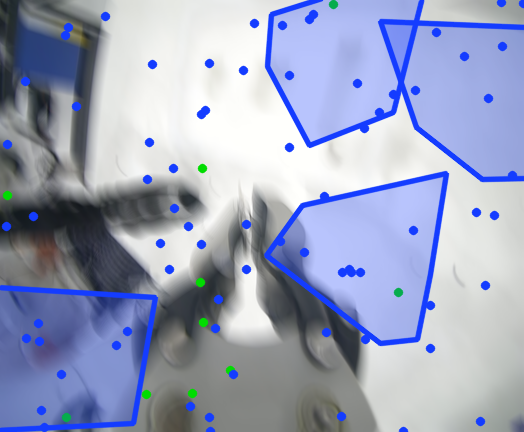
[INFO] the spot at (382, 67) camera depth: 187 millimeters
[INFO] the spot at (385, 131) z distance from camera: 193 millimeters
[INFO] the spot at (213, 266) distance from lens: 83 millimeters
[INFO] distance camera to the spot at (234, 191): 329 millimeters
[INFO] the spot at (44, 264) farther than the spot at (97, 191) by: 161 millimeters
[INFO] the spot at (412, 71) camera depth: 189 millimeters
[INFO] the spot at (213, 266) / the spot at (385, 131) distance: 214 millimeters
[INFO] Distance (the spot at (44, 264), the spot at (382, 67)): 1181 millimeters
